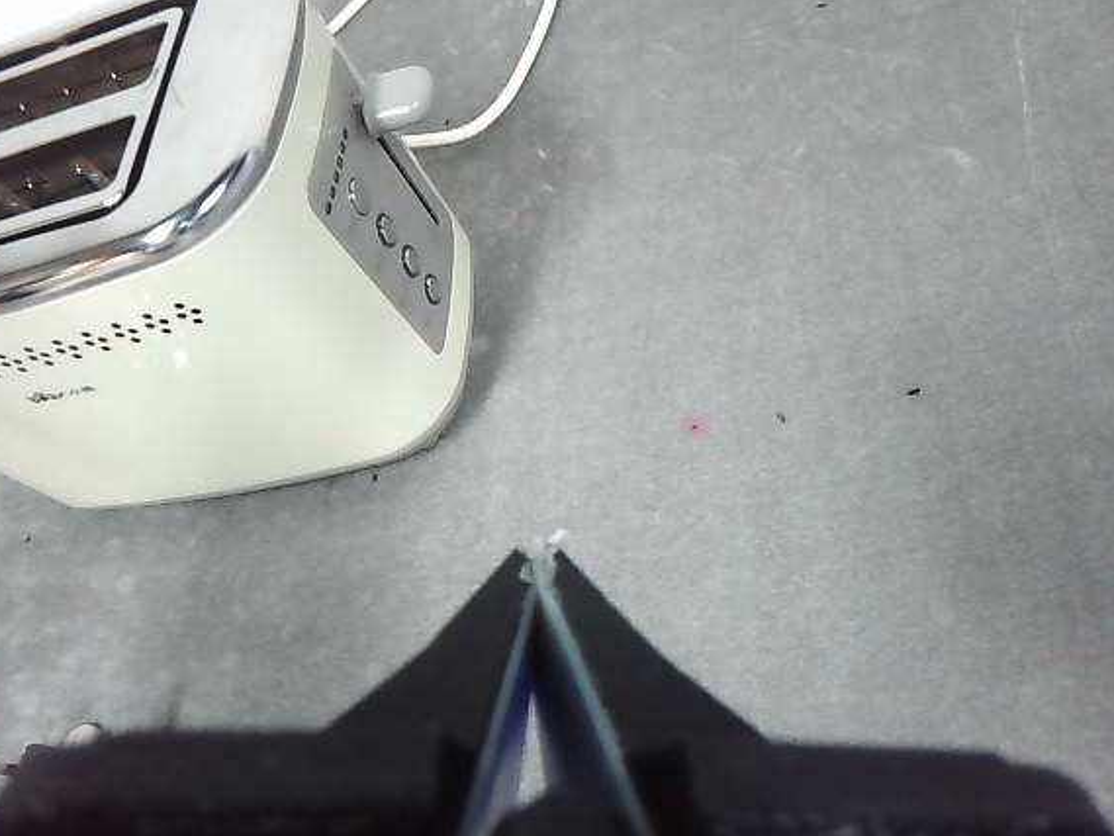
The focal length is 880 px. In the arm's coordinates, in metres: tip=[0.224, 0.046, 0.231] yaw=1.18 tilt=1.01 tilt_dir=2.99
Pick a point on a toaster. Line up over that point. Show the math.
Toaster: pixel (186, 322)
Spot straight below the gripper: (771, 812)
Error right in the image ≈ -0.164 m
Error up in the image ≈ 0.142 m
Image right, in the arm's axes = (cos(yaw), sin(yaw)) = (cos(1.18), sin(1.18)) = (0.381, 0.925)
Image up, in the arm's axes = (-sin(yaw), cos(yaw)) = (-0.925, 0.381)
Move = error right × image right + error up × image up = -0.164 × (0.381, 0.925) + 0.142 × (-0.925, 0.381) = (-0.194, -0.098) m
Target = tip + move = (0.224, 0.046) + (-0.194, -0.098) = (0.030, -0.052) m
Length of the move = √((-0.194)² + (-0.098)²) = 0.217 m
Lined up to begin with (within 0.02 m)? 0.217 ≥ 0.02, so no
